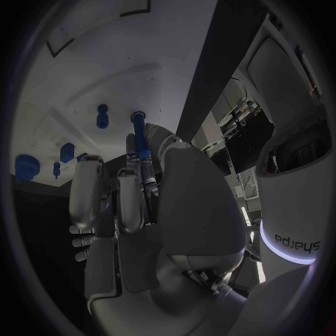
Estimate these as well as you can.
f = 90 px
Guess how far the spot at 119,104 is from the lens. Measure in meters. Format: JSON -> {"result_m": 0.093}
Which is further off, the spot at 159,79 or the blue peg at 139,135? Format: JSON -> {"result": "blue peg at 139,135"}
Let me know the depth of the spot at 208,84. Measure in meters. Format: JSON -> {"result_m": 0.122}
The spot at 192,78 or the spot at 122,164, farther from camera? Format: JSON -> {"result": "spot at 122,164"}
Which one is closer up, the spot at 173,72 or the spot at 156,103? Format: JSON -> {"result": "spot at 173,72"}
